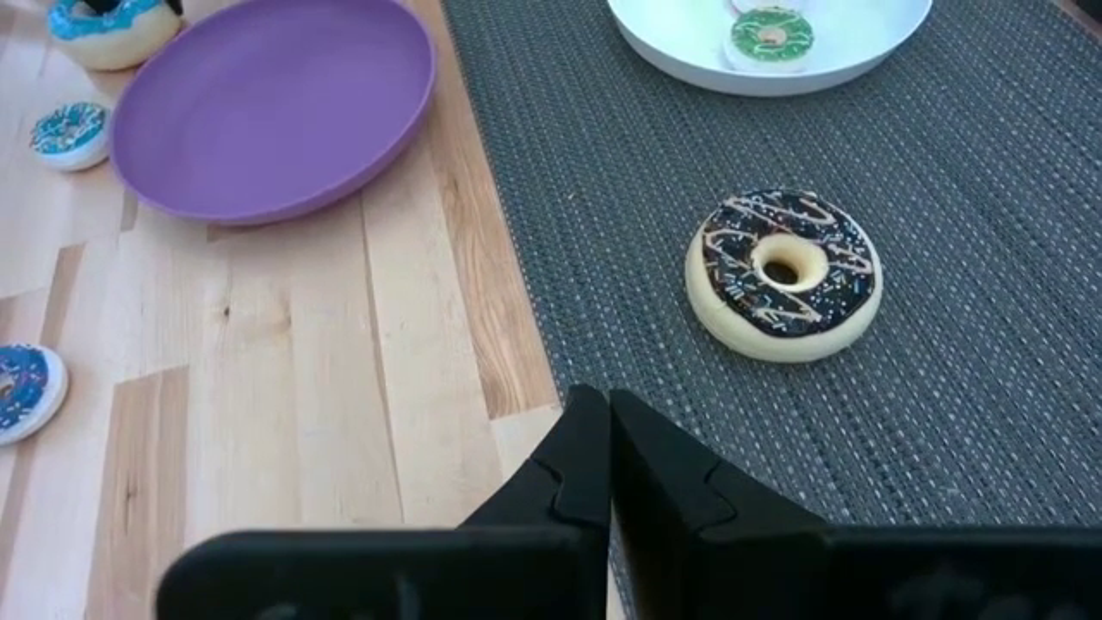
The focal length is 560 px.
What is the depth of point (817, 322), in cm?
22.4
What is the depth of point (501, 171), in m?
0.317
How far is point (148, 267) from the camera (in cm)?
30.6
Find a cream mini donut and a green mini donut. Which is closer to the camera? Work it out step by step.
Cream mini donut: at (782, 260), depth ≈ 24.9 cm
Green mini donut: at (770, 31), depth ≈ 32.2 cm
Compare the depths: 24.9 < 32.2
Closer to the camera: cream mini donut
